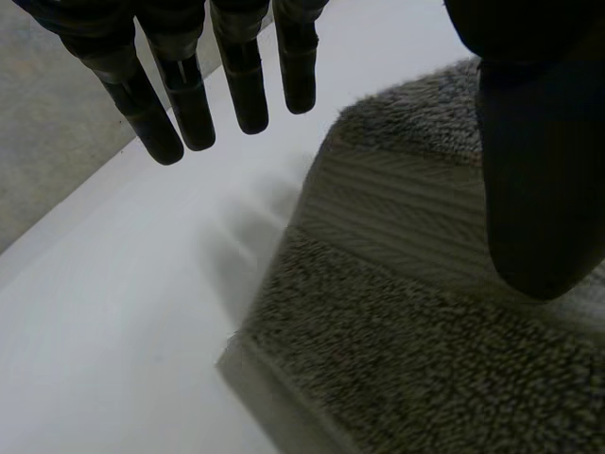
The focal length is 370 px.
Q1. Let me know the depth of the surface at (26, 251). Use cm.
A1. 46.5 centimetres

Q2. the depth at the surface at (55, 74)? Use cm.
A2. 47.4 centimetres

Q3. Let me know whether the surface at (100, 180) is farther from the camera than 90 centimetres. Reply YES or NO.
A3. NO

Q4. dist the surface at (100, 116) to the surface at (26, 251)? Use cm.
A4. 20.3 centimetres

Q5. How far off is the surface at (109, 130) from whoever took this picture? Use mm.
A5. 527 millimetres

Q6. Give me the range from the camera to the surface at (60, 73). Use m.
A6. 0.477 metres

